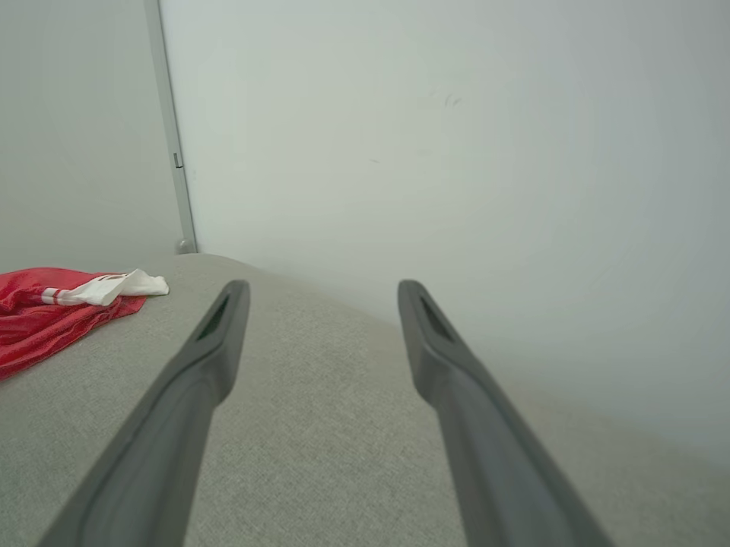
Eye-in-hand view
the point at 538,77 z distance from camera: 45.0 centimeters
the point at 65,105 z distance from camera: 64.3 centimeters
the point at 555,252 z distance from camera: 49.9 centimeters
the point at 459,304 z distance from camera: 59.3 centimeters
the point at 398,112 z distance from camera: 55.1 centimeters
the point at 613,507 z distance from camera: 27.2 centimeters
